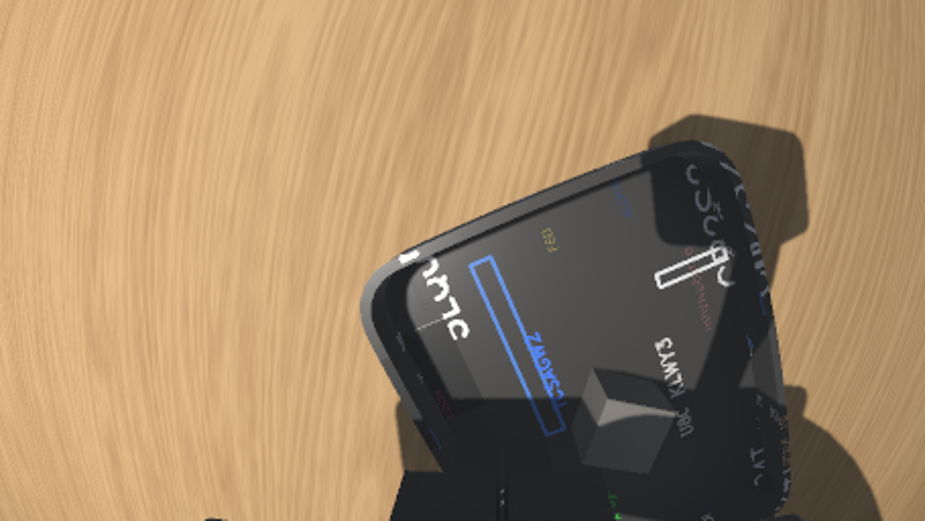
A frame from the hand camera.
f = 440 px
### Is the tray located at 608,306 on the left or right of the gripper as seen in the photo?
Right.

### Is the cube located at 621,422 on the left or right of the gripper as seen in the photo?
Right.

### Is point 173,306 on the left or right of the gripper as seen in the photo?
Left.

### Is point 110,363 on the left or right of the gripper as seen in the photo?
Left.

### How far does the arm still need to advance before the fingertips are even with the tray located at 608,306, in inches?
0.9 in.

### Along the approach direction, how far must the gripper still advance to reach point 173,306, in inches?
0.9 in.

